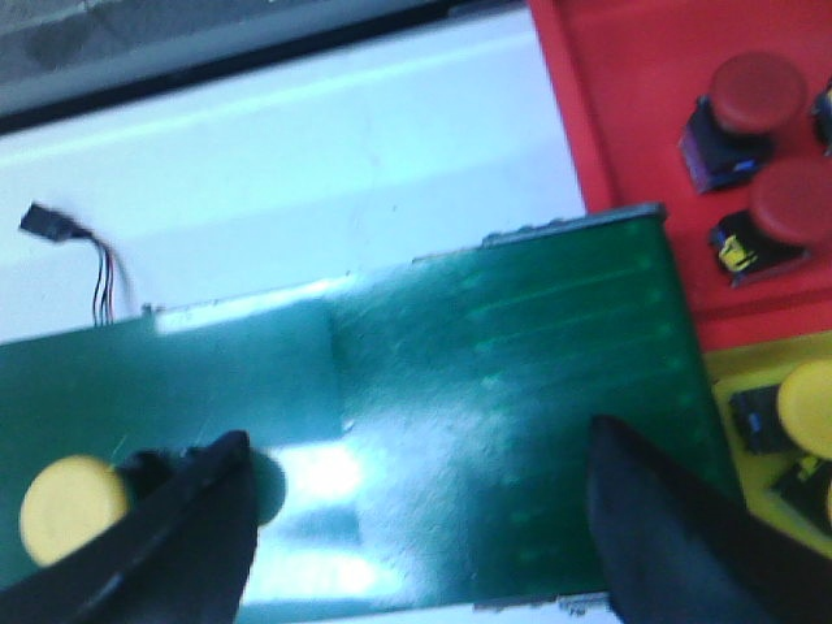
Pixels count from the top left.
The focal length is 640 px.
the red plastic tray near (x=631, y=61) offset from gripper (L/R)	Right: 12 cm.
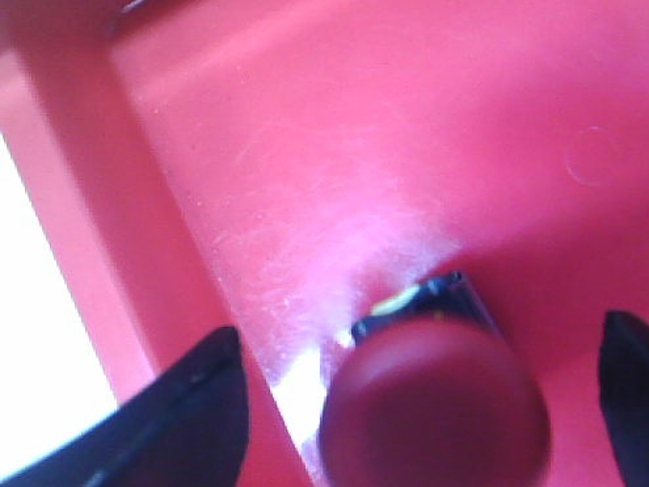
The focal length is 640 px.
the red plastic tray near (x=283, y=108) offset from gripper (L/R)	Left: 4 cm.
